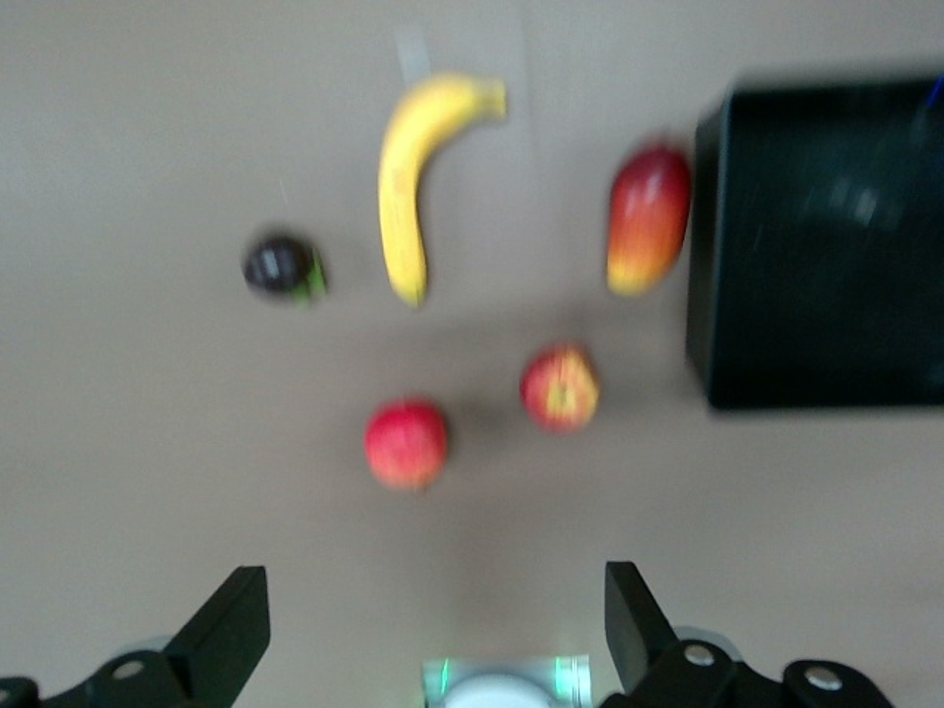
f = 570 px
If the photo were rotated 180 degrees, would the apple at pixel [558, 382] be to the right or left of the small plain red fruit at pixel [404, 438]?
left
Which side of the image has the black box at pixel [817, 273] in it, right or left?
right
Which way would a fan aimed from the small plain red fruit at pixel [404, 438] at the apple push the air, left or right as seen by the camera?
right
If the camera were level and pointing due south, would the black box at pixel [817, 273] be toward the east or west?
west
